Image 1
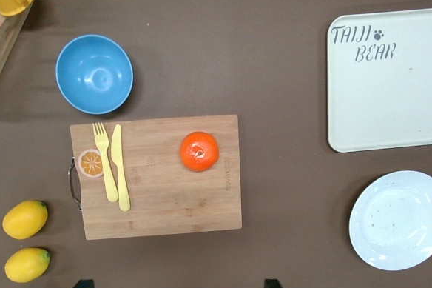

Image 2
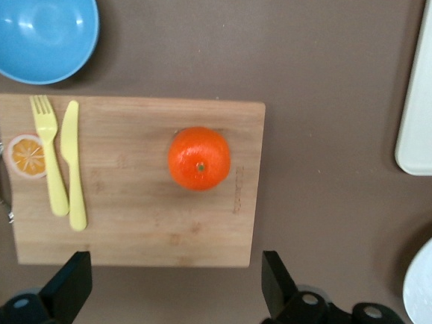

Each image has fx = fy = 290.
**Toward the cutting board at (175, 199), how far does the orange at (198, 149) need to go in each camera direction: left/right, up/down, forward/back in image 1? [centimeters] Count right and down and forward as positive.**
(-4.7, 9.5, 7.3)

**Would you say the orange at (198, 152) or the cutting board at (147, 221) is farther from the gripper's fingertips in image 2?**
cutting board

